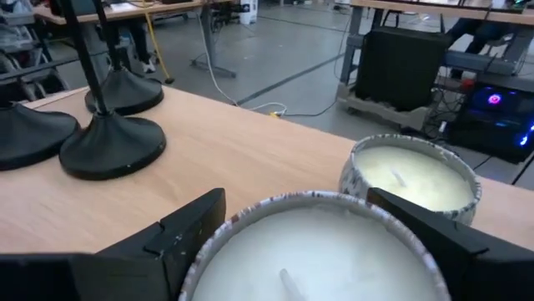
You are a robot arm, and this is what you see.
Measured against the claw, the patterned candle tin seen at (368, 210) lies right.
